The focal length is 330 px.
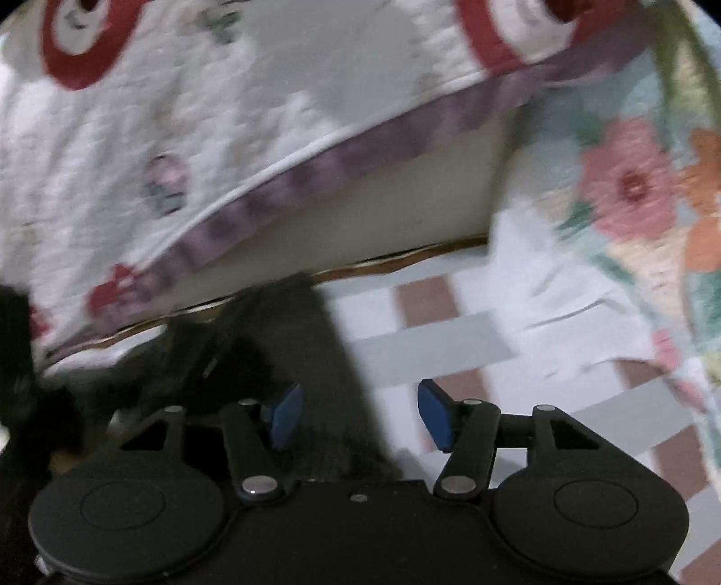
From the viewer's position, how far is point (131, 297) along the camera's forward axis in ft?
1.42

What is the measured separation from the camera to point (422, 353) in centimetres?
31.1

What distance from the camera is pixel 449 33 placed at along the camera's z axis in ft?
0.67

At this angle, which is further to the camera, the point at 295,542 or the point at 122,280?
the point at 122,280

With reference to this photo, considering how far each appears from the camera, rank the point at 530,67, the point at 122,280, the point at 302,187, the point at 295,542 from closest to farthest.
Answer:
the point at 295,542
the point at 530,67
the point at 302,187
the point at 122,280

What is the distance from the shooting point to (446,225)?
39.2 cm

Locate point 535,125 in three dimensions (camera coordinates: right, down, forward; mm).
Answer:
(182, -193, 275)

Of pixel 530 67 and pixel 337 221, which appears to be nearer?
pixel 530 67

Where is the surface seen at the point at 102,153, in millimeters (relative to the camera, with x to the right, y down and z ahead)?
(-300, -186, 277)

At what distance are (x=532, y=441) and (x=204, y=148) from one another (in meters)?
0.37

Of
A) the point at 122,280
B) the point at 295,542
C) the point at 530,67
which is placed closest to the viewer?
the point at 295,542

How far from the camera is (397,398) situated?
0.942 ft

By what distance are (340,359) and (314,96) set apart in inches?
9.93

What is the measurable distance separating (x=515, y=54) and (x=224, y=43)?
0.26 meters

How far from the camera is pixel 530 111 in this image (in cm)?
26.8

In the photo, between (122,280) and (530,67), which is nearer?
(530,67)

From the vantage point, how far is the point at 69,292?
16.12 inches

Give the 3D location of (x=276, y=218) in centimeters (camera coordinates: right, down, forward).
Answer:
(-9.3, -10.7, 36.6)

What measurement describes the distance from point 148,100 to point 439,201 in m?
0.35

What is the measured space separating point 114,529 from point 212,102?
1.157 feet

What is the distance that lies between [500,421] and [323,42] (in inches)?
12.43

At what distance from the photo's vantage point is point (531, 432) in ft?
0.26

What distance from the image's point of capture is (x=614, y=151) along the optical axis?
24.6 centimetres
